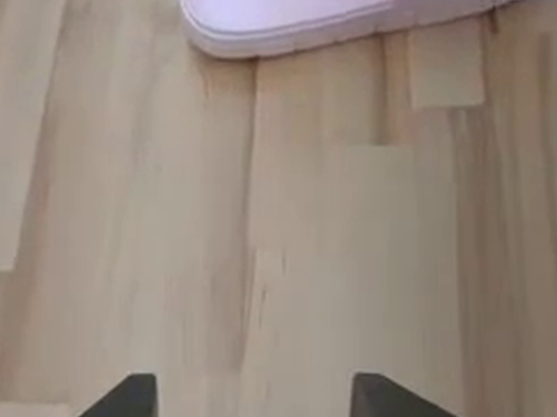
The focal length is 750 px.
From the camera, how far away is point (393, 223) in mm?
417

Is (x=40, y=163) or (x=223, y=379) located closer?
(x=223, y=379)

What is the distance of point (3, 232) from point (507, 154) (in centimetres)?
29.6

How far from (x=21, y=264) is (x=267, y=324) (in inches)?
5.92

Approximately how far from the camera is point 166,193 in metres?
0.44

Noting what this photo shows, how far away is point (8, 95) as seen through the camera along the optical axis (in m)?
0.49

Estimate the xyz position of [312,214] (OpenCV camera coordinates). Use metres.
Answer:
(0.018, 0.004, 0.424)

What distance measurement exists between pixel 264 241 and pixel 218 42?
0.14 m

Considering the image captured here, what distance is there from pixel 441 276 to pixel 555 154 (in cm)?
9.8

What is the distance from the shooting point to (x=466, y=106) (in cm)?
45.2

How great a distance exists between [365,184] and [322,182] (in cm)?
2.4

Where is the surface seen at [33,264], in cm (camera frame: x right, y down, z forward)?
(-14.4, 3.3, 42.2)

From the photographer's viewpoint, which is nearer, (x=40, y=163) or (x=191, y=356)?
(x=191, y=356)

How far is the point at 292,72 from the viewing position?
47.6 cm

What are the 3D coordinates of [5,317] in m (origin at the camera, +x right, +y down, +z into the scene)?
(-0.156, 0.062, 0.406)

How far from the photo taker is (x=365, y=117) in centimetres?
45.3

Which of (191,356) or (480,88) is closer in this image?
(191,356)

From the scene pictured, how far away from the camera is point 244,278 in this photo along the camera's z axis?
16.05 inches

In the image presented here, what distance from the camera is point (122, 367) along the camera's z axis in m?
0.39

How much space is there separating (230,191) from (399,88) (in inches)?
4.73

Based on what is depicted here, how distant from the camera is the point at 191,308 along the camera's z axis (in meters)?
0.40
